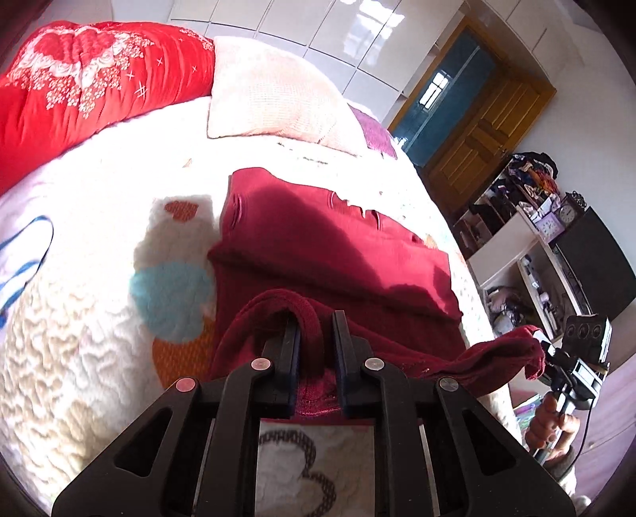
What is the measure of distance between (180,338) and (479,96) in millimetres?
3620

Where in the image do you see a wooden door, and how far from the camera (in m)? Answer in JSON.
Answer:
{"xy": [477, 131], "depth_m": 2.112}

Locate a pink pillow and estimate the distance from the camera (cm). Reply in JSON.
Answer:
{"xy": [270, 95], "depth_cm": 38.8}

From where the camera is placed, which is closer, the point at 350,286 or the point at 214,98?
the point at 350,286

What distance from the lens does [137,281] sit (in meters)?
0.197

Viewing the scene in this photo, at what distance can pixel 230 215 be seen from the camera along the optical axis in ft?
0.839

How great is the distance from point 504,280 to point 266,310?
186.8 cm

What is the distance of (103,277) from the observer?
0.176 metres

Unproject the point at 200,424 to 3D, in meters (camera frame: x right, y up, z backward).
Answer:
(-0.034, -0.049, -0.057)

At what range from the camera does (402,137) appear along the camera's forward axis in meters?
2.724

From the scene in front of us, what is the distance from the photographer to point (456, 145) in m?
2.422

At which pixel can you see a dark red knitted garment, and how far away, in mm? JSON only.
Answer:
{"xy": [338, 254], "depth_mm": 308}

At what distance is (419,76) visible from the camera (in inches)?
74.41

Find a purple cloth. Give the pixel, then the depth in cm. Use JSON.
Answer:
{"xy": [375, 131], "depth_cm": 78.3}

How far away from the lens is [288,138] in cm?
50.2

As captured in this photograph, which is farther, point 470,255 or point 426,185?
point 426,185

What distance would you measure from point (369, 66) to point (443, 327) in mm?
2002

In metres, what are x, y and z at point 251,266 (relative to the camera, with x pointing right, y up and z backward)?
(-0.066, -0.006, -0.251)

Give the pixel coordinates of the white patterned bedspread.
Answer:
[79,318]

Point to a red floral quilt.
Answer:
[79,91]

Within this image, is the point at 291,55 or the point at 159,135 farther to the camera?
the point at 291,55

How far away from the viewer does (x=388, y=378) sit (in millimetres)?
68

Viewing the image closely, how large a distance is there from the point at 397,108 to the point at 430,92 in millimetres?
639
